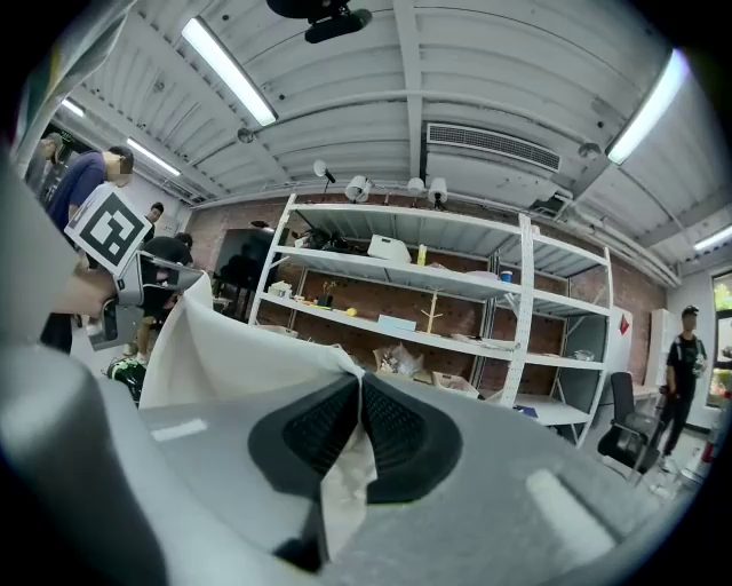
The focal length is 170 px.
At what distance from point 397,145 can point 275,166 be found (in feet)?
5.77

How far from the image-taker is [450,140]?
1.07m

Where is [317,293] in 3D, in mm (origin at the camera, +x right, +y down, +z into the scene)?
(-500, 45, 1902)

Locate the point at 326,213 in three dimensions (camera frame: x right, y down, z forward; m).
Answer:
(-0.316, -0.680, 1.455)

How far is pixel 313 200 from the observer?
2.19 m

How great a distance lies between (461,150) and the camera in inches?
45.25

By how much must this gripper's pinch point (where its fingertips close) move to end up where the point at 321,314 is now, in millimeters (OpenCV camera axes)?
(-265, 115, 1044)

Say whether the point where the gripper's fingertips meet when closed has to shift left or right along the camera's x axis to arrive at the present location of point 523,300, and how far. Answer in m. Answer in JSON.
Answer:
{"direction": "right", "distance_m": 1.010}

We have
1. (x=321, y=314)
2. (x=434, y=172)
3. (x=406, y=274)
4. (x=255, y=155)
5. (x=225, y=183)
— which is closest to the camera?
(x=321, y=314)

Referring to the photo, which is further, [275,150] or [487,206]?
[275,150]

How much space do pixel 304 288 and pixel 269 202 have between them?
1.71m

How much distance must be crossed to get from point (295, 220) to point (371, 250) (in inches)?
60.97

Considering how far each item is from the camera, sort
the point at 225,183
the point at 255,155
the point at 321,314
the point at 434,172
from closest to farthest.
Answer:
the point at 321,314 < the point at 434,172 < the point at 255,155 < the point at 225,183

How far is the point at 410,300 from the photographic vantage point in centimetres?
165.8

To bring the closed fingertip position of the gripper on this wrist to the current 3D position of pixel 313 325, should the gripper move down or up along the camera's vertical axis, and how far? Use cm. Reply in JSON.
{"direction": "down", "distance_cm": 34.8}

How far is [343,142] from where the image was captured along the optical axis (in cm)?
162.7

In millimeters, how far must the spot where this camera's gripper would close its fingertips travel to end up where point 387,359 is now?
1150

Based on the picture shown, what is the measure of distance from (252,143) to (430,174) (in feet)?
7.36

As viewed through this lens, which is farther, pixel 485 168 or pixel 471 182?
pixel 471 182

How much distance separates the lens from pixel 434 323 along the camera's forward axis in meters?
1.57

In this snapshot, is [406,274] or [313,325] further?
[313,325]

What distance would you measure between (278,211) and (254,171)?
953 mm

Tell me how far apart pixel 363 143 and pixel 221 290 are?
2760 mm

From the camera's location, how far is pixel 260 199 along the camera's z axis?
2.50 m

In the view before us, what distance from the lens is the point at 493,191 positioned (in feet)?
4.52

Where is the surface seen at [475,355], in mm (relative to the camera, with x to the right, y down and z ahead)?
(1077, 627, 1414)

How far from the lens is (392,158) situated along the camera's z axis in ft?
5.65
